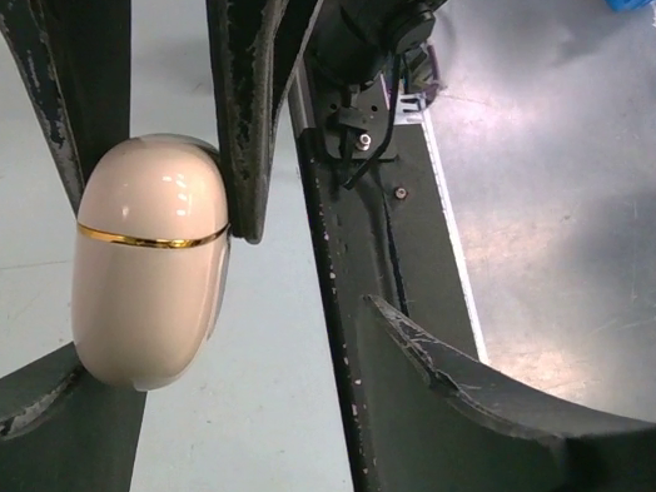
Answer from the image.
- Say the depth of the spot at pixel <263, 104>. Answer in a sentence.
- The depth of the spot at pixel <263, 104> is 8.8 cm.
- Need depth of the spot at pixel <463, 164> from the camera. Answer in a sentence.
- Looking through the camera, the spot at pixel <463, 164> is about 52.2 cm away.
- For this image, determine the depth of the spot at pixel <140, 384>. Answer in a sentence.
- The range from the camera to the spot at pixel <140, 384> is 8.6 cm.
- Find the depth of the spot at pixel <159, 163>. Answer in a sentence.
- In camera coordinates, the spot at pixel <159, 163> has a depth of 8.1 cm.
